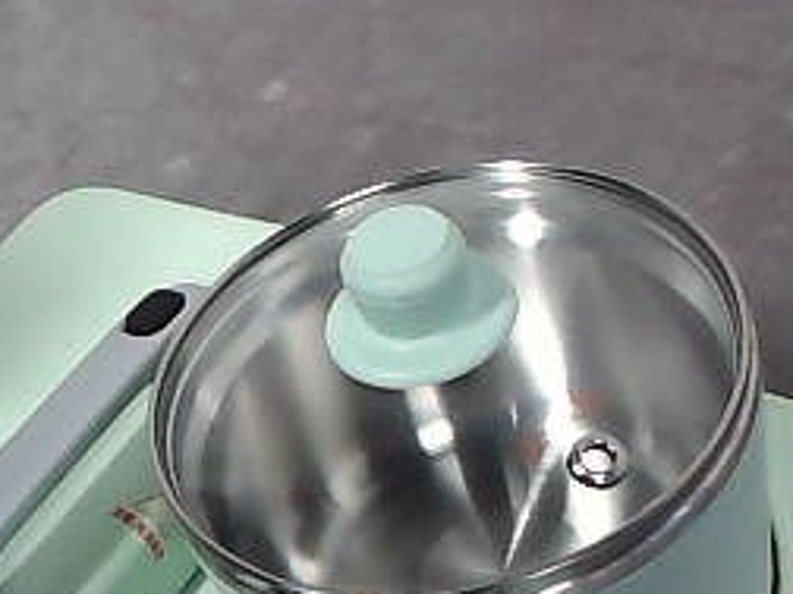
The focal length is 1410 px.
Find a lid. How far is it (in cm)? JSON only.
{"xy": [467, 394], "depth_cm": 34.4}
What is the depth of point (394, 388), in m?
0.34
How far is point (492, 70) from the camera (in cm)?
71.1
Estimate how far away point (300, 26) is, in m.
0.80
